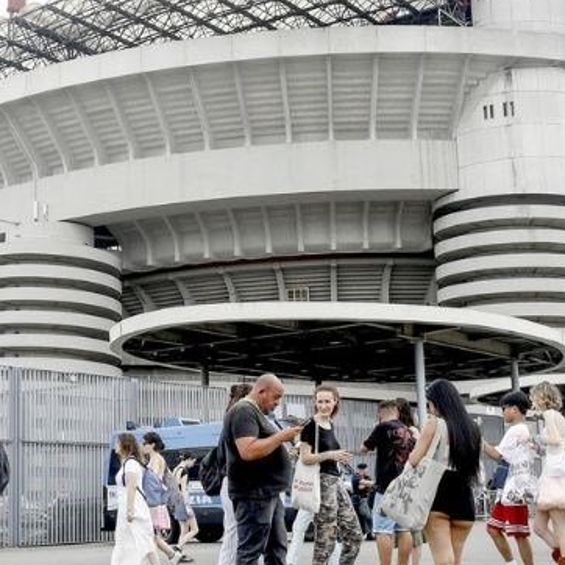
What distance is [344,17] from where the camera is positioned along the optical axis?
1592 inches

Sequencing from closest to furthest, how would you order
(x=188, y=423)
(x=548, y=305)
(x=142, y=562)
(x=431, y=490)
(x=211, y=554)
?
(x=431, y=490), (x=142, y=562), (x=211, y=554), (x=188, y=423), (x=548, y=305)

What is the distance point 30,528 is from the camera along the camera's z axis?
2131cm

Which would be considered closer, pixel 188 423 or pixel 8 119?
pixel 188 423

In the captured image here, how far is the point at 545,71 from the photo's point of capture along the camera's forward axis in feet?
124

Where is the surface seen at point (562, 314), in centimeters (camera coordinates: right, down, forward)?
(913, 104, 3774)

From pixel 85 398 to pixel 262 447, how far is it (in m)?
14.7

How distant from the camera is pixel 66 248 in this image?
40.8 m

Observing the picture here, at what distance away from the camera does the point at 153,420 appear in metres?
23.8

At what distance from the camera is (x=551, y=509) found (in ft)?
33.6

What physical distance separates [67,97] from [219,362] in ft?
48.8

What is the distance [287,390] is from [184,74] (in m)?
11.6

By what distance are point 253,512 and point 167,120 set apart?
105 ft

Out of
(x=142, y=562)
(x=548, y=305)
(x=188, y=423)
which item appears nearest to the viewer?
(x=142, y=562)

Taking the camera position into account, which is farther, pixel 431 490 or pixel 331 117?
pixel 331 117

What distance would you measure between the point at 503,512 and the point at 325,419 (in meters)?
2.11

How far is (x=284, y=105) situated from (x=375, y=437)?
28032 millimetres

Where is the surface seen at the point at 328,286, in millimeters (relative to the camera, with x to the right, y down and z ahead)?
(1681, 142, 42437)

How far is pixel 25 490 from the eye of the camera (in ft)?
69.8

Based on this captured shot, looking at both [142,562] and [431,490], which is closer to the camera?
[431,490]

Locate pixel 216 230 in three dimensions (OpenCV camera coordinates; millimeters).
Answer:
(-2366, -1871, 41849)

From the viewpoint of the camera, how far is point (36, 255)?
40.6 meters

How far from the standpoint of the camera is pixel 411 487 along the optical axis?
7.57m
